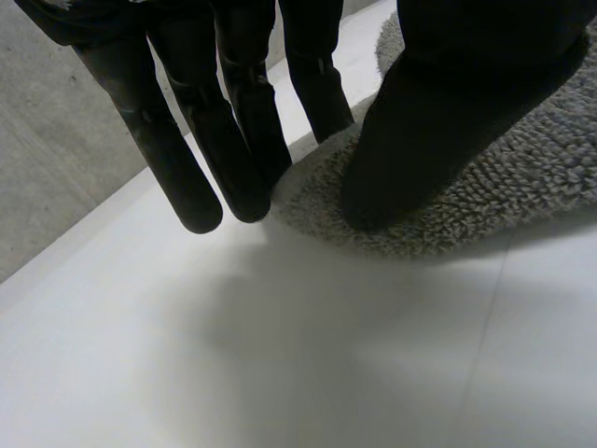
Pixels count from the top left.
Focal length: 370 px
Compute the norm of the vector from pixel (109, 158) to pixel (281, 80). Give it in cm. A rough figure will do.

Estimated: 32cm.

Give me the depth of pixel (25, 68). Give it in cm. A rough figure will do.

Roughly 47cm.

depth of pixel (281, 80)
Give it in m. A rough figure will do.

0.66m or so.

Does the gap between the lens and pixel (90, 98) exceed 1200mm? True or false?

False

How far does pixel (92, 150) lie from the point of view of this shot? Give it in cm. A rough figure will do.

Approximately 52cm.

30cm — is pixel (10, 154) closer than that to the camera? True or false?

False

